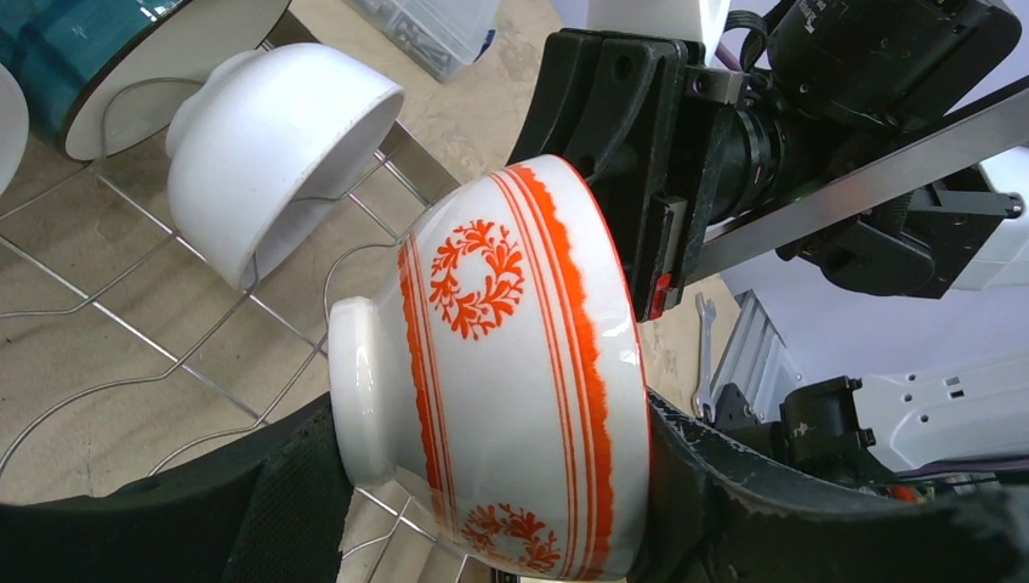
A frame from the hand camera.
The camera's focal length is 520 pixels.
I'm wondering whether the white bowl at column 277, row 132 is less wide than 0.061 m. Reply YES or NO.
NO
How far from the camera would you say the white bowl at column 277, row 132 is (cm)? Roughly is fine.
17 cm
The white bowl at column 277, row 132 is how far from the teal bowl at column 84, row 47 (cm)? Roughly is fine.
5 cm
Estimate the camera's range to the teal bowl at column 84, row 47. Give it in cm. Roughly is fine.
15 cm
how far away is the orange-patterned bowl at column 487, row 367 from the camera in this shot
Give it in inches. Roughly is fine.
4 in
